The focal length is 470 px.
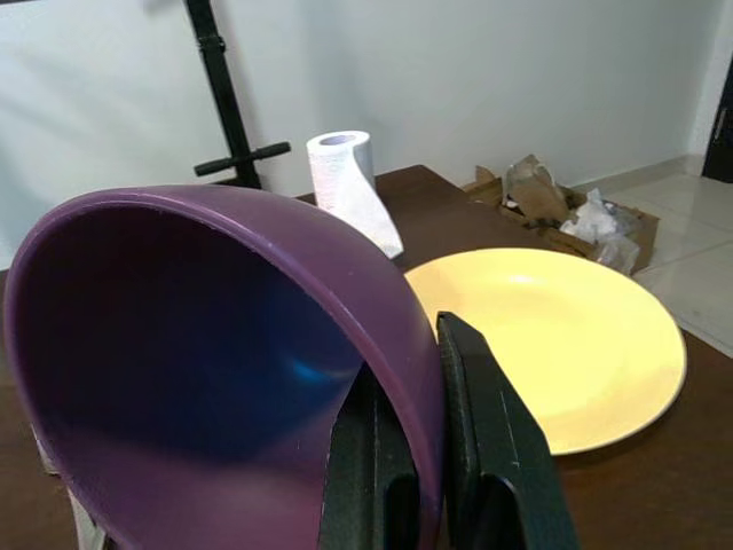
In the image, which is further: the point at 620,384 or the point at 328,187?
the point at 328,187

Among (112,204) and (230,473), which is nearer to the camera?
(112,204)

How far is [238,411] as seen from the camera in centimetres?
13.8

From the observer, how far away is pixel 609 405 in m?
0.259

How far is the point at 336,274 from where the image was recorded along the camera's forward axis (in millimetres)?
66

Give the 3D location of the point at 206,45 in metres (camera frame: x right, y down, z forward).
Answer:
(-0.346, -0.485, 0.997)

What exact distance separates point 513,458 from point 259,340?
9.9cm

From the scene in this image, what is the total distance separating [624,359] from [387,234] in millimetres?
233

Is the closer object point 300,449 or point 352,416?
point 352,416

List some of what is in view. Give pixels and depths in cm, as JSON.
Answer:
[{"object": "paper roll", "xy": [347, 181], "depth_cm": 47.0}]

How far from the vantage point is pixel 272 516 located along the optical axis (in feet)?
0.395

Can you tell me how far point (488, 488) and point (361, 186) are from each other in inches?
16.38

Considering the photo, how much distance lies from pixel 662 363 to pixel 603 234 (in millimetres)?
1151

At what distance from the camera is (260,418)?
0.140 metres

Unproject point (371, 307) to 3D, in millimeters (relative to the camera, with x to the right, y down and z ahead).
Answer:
(1, 5, 67)

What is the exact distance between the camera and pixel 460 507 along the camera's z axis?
6.3 cm

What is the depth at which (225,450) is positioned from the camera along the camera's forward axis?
13.0cm

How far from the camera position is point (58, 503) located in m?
0.278
